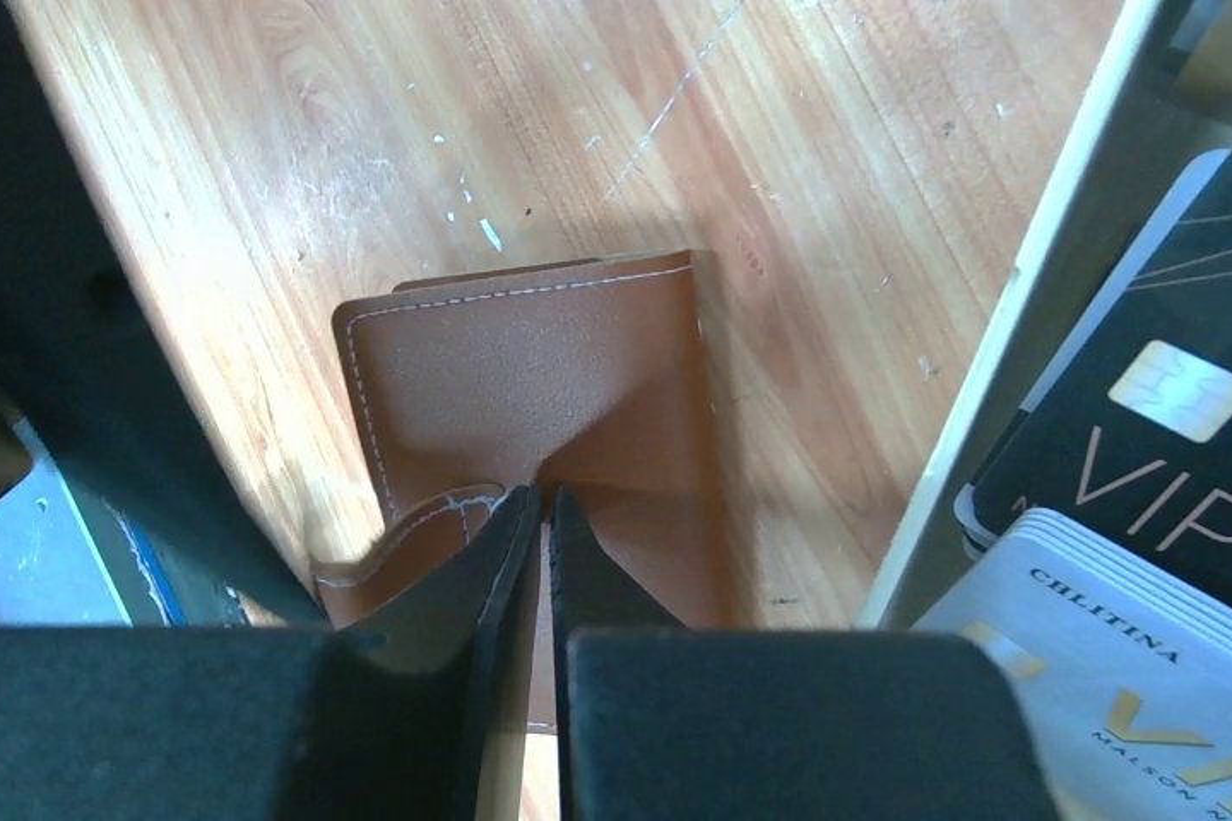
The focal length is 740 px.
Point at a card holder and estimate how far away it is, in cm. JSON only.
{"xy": [526, 372], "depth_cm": 14.2}
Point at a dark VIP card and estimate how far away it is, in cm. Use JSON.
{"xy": [1155, 448], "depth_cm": 8.8}
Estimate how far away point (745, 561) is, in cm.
16.0
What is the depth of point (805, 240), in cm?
13.4
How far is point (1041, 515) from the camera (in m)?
0.094
